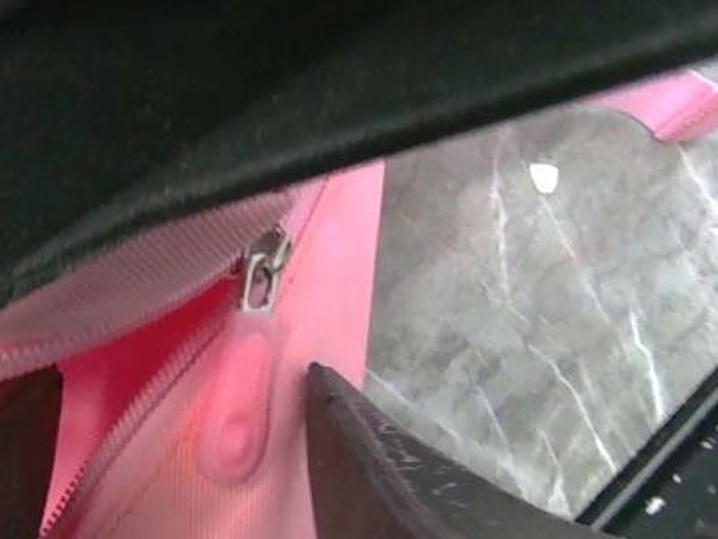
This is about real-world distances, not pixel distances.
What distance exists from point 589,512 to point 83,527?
0.14 metres

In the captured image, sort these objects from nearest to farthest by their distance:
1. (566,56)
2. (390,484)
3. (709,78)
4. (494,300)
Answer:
(566,56), (390,484), (494,300), (709,78)

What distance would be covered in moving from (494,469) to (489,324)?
0.134 feet

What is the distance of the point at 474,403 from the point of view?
221 millimetres

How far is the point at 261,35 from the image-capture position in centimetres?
5.6

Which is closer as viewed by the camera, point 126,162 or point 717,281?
point 126,162

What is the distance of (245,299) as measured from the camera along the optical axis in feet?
0.44

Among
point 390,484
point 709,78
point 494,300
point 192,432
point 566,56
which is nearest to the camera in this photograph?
point 566,56

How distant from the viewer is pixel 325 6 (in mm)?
55

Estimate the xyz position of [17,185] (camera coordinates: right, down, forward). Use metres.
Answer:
(-0.029, -0.007, 0.062)

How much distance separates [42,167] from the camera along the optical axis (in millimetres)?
61

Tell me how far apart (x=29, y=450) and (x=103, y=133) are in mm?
74

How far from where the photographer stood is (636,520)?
0.717ft

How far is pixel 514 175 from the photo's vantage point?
0.25 meters

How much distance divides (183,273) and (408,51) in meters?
0.07

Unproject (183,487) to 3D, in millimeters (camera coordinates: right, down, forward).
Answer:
(-30, 38, 131)

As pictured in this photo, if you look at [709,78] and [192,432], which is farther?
[709,78]

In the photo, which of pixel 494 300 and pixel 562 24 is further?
pixel 494 300

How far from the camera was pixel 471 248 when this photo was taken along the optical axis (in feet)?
0.78

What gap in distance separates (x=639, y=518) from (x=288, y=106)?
0.640 feet

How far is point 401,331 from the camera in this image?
8.82 inches

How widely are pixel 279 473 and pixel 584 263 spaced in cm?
13.6

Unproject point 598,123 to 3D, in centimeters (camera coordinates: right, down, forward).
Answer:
(7.4, -4.6, 26.5)
